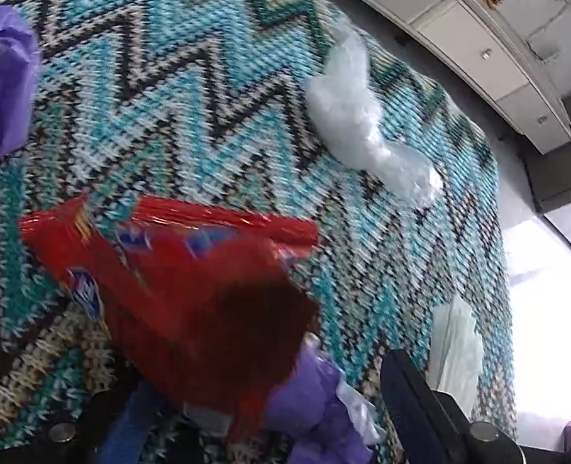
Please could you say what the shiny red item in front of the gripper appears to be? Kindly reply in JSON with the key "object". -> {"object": "crumpled wrapper or packet"}
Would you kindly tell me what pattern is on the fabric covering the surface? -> The fabric has a zigzag pattern in teal, black and pale tones.
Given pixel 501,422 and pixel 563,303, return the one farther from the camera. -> pixel 563,303
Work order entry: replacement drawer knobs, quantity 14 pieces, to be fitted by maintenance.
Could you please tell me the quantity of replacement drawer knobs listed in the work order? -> The work order lists 14 pieces.
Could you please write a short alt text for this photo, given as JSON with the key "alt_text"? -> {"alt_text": "A robot gripper above a patterned fabric surface scattered with crumpled wrappers and plastic"}
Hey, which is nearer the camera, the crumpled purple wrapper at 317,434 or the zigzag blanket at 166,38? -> the crumpled purple wrapper
